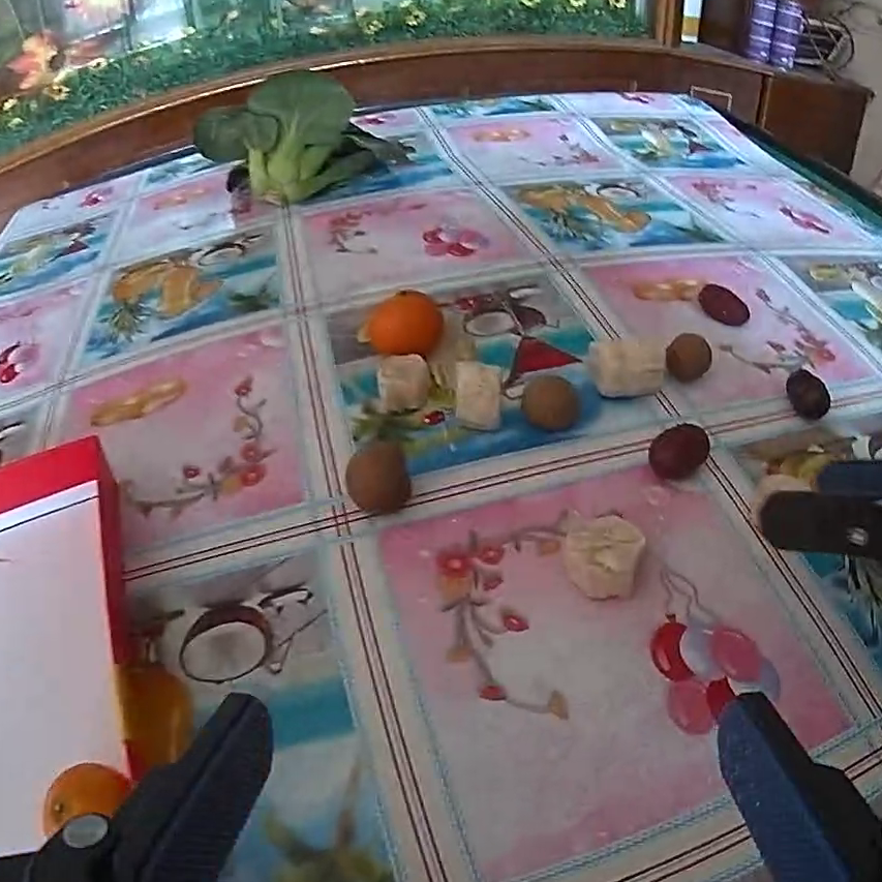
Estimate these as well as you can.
grip width for the beige cut chunk at (600,549) (cm) = 2.4
real distance the beige cut chunk at (600,549) to the orange at (88,788) (cm) = 16.6
